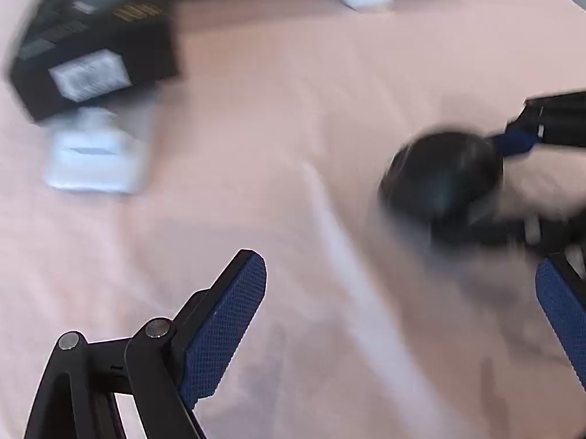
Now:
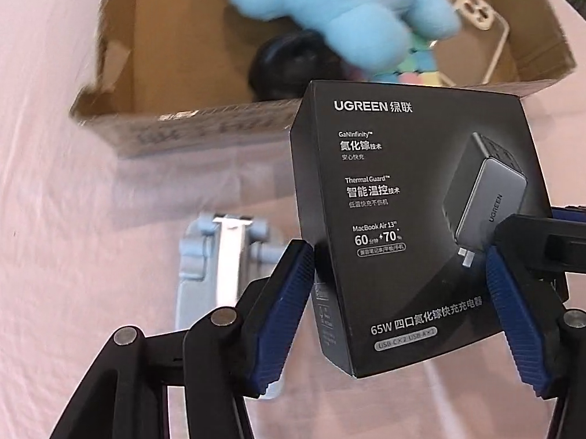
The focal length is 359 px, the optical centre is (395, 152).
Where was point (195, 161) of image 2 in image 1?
hidden
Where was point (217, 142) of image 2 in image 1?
out of view
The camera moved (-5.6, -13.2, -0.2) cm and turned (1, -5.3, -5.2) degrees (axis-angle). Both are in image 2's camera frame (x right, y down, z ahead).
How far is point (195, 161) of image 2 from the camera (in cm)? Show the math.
Match in image 1: hidden, so can't triangulate
Depth ≈ 22.9 cm
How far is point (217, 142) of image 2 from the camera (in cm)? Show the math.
Match in image 1: out of view, so can't triangulate
Depth ≈ 24.2 cm
